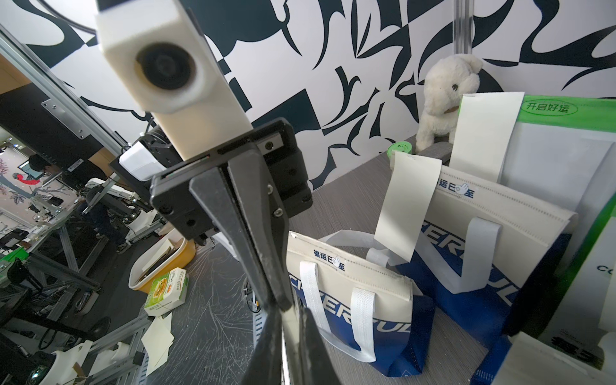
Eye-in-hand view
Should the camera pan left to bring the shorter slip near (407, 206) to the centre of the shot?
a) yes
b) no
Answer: b)
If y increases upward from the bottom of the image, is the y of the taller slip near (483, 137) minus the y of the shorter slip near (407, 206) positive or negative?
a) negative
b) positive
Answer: b)
